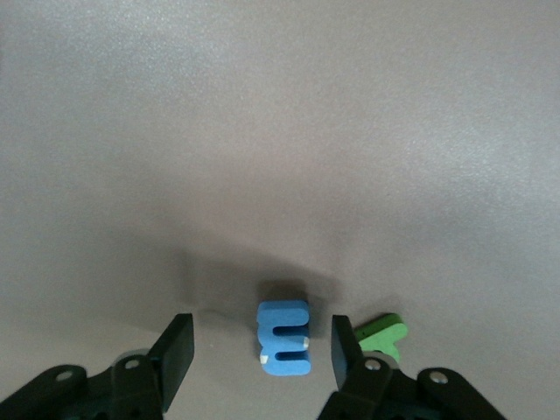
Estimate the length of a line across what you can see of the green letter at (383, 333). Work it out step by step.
Physical span ≈ 2.0 cm
Edge pixels: (359, 326), (402, 339)
Apparent span = sqrt((402 - 359)^2 + (339 - 326)^2) = 45 px
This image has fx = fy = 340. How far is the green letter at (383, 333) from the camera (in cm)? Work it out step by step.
Depth = focal length * physical span / apparent span = 340 * 2.0 / 45 = 15.1 cm
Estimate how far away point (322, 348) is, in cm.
16.7
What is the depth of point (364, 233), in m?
0.151
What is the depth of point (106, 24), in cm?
13.1
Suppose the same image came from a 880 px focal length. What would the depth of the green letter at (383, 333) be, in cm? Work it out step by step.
Depth = focal length * physical span / apparent span = 880 * 2.0 / 45 = 39.1 cm
